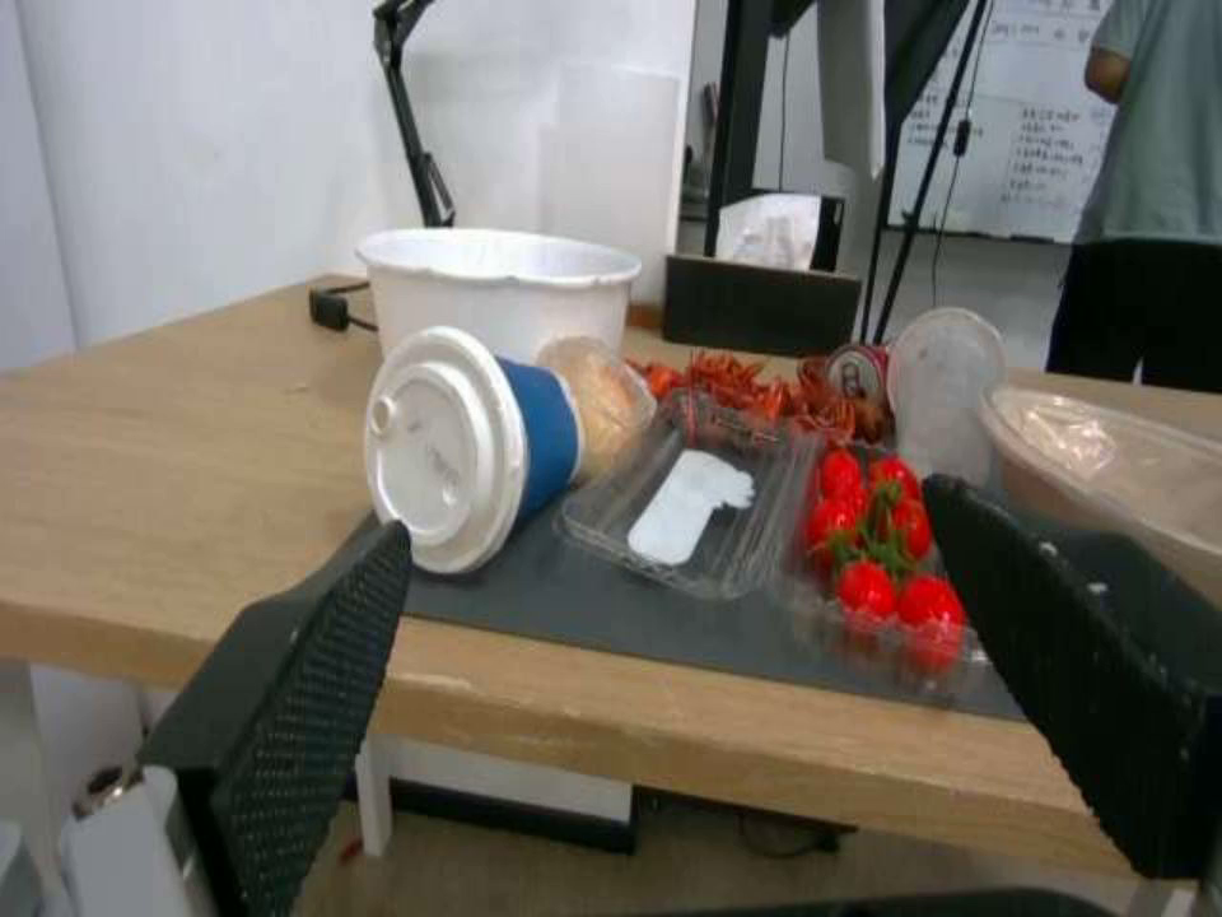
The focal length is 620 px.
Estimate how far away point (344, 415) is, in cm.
45.4
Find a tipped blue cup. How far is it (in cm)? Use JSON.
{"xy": [477, 440], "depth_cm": 27.0}
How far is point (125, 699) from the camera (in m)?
1.040
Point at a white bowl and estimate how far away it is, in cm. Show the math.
Location: (495, 288)
Edge pixels: (370, 289), (628, 301)
Size in pixels = √((628 − 370)² + (301 − 289)²) = 258 px
Actual size ≈ 18.2 cm
Depth = focal length × actual size ÷ size in pixels = 620 × 18.2 ÷ 258 = 43.7 cm
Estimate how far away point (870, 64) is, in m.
1.171
